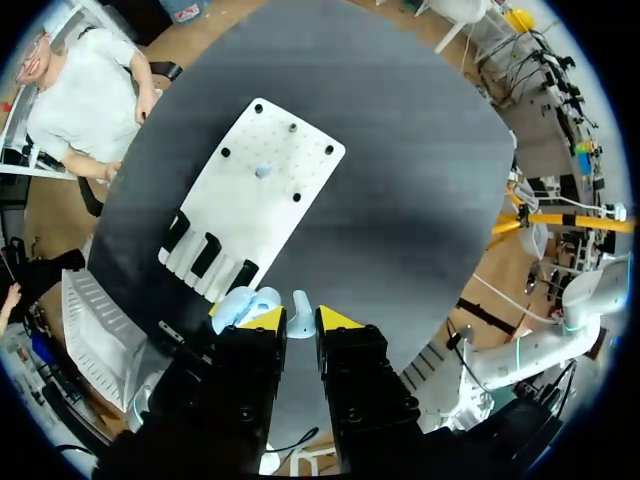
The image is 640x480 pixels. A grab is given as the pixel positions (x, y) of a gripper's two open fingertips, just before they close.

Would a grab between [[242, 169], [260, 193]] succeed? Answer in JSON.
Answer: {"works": false, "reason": "misses"}

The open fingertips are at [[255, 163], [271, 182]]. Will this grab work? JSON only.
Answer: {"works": true}

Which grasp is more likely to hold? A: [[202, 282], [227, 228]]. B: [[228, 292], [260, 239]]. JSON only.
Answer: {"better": "A", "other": "misses"}

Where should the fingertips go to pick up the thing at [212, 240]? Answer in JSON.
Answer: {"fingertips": [[198, 245], [222, 263]]}

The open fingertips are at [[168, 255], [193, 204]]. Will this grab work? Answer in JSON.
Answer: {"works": true}

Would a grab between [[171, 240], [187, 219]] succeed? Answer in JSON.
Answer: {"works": false, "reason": "too_narrow"}

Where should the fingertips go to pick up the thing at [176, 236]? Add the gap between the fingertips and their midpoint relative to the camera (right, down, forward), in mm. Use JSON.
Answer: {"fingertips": [[169, 222], [189, 238]], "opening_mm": 43, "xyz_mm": [-187, -4, 267]}

